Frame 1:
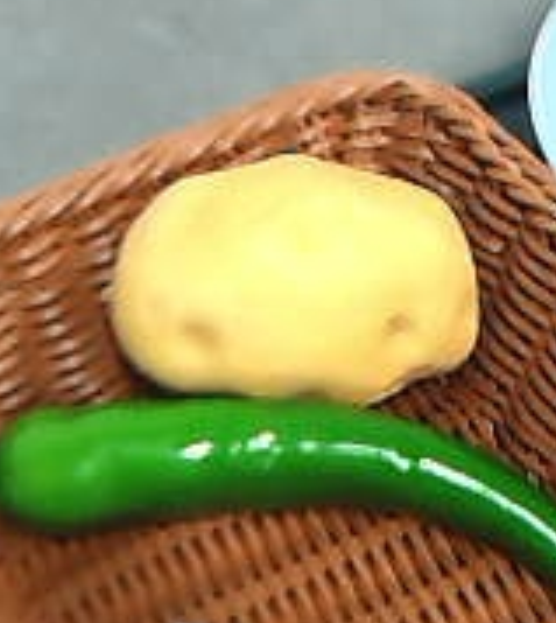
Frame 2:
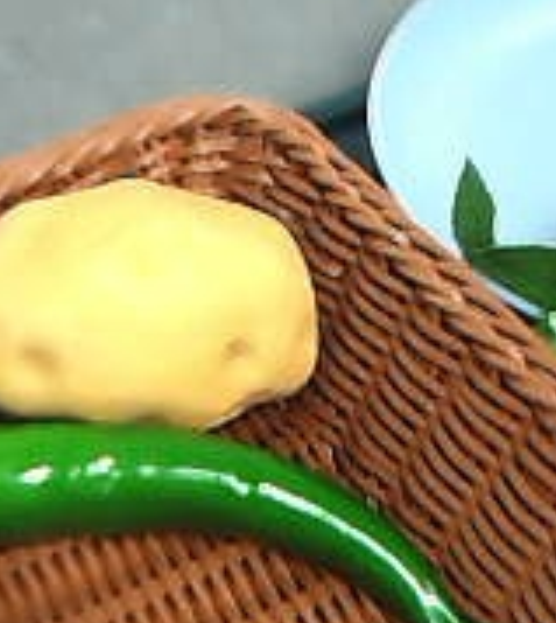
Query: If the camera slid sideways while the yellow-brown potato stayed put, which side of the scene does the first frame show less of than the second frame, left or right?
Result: right
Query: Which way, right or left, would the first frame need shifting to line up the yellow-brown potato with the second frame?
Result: left
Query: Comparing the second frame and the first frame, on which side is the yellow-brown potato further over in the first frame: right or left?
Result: right
